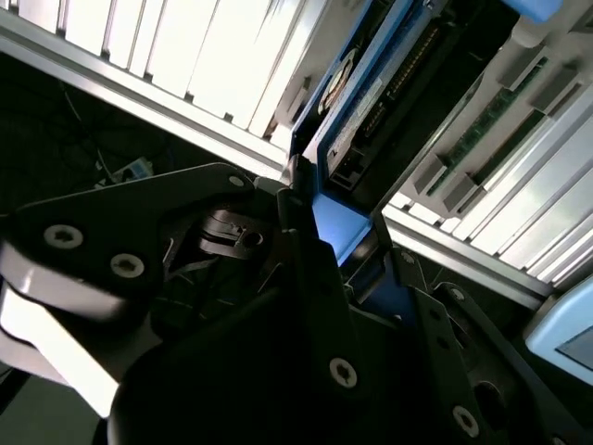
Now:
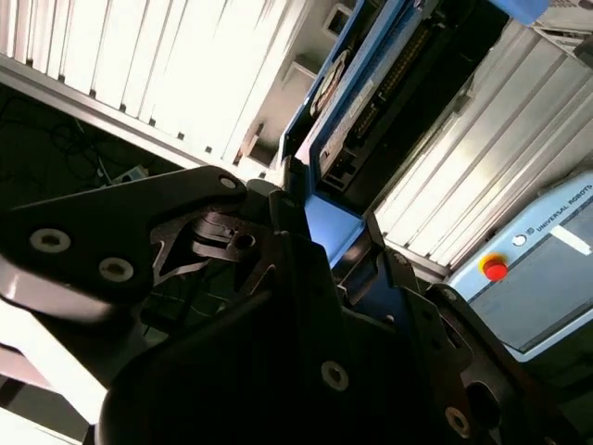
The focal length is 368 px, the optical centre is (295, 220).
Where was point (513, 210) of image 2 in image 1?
out of view
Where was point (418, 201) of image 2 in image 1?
[520, 195]
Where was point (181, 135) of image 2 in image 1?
[190, 97]
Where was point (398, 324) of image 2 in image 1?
on the gripper
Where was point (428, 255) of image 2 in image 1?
[522, 269]
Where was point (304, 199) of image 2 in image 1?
moved
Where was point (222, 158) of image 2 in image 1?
[248, 131]
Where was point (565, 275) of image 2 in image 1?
out of view
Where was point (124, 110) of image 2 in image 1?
[109, 61]
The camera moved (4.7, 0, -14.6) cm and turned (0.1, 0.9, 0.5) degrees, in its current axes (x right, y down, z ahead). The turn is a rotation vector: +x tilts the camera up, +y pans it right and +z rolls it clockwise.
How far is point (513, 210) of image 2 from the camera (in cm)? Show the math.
Match in image 1: out of view, so can't triangulate
Depth ≈ 51.1 cm
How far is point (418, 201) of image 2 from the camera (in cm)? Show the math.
Match in image 1: (520, 195)
Lens distortion: small
Without the rotation = (520, 195) rotated by (-0.1, -0.9, -0.5) degrees = (512, 194)
Disparity in x = 512 - 418 = 94 px
Pixels from centre = 512 - 295 = 217 px
Depth = (focal length * move right - pixels from centre * move ahead) / disparity = (368 * 4.7 - 217 * (-14.6)) / 94 = (1729.6 - (-3168.2)) / 94 = 4897.8 / 94 = 52.1 cm
